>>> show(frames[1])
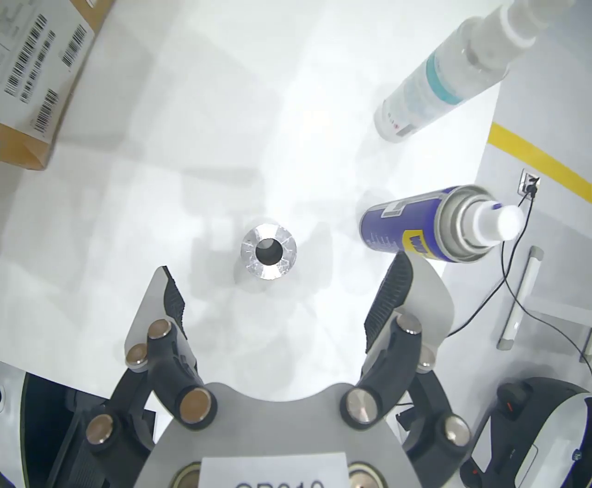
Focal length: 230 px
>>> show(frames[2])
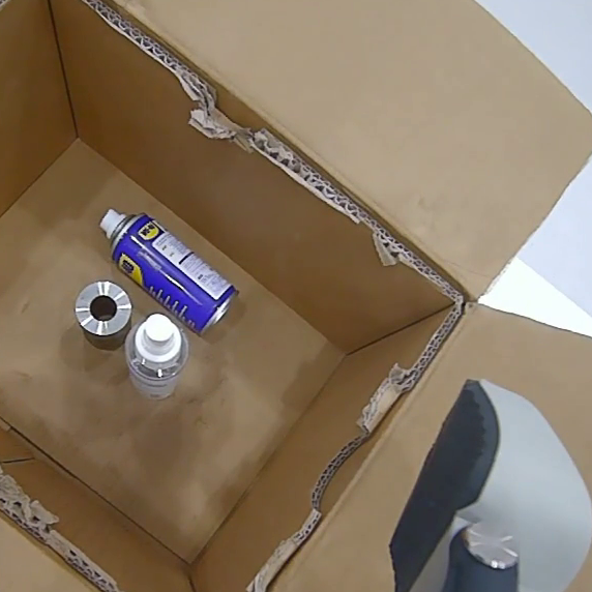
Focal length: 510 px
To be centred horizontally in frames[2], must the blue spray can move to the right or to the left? Right
